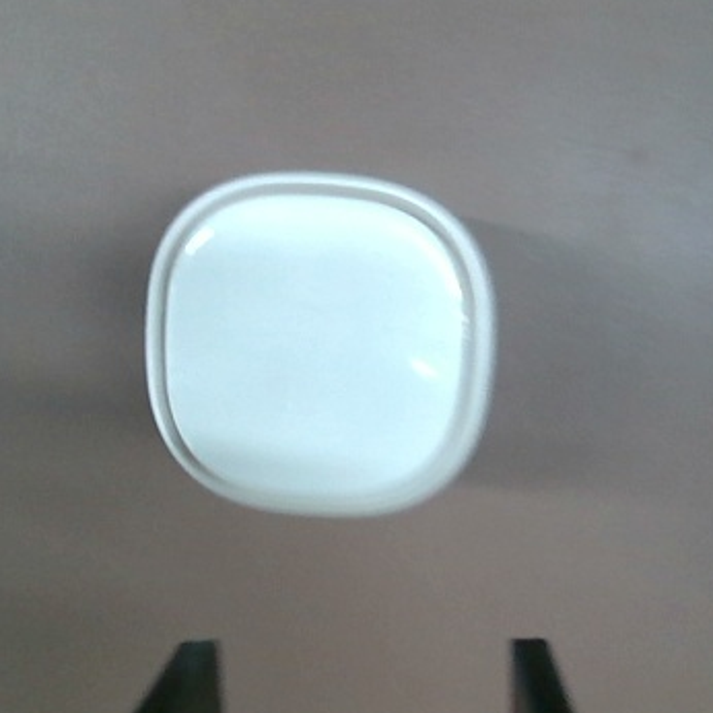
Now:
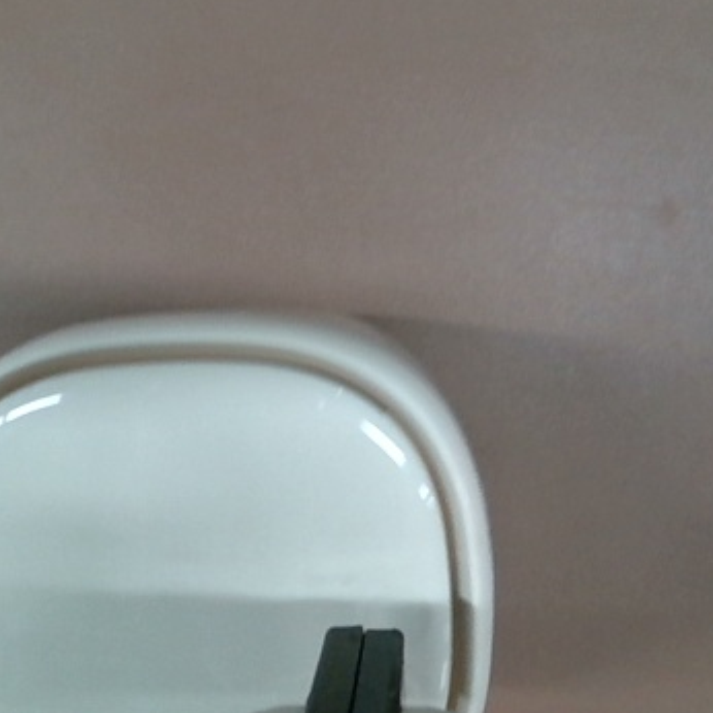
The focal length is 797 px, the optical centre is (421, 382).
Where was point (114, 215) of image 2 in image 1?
[248, 115]
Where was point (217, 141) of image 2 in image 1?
[326, 70]
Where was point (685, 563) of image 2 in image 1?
[624, 412]
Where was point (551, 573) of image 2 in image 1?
[528, 408]
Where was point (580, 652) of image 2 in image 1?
[542, 468]
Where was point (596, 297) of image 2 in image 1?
[582, 211]
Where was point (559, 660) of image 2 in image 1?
[527, 472]
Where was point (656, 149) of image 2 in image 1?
[636, 109]
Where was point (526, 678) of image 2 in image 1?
[502, 483]
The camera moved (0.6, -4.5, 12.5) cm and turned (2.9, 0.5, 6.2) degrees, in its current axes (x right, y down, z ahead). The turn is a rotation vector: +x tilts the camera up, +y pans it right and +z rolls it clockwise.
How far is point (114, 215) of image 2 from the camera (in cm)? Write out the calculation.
Same point in image 1: (248, 115)
Lens distortion: small
Corrected for the turn = (248, 115) rotated by (-2.9, -0.5, -6.2) degrees = (218, 179)
Disparity in x = 218 - 114 = 104 px
Pixels from centre = 218 - 421 = -203 px
Depth = (focal length * move right - pixels from centre * move ahead) / disparity = (797 * 0.6 - (-203) * 12.5) / 104 = (478.2 - (-2537.5)) / 104 = 3015.7 / 104 = 29.0 cm
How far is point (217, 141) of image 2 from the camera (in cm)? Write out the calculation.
Same point in image 1: (326, 70)
Lens distortion: small
Corrected for the turn = (326, 70) rotated by (-2.9, -0.5, -6.2) degrees = (290, 127)
Disparity in x = 290 - 217 = 73 px
Pixels from centre = 290 - 421 = -131 px
Depth = (focal length * move right - pixels from centre * move ahead) / disparity = (797 * 0.6 - (-131) * 12.5) / 73 = (478.2 - (-1637.5)) / 73 = 2115.7 / 73 = 29.0 cm
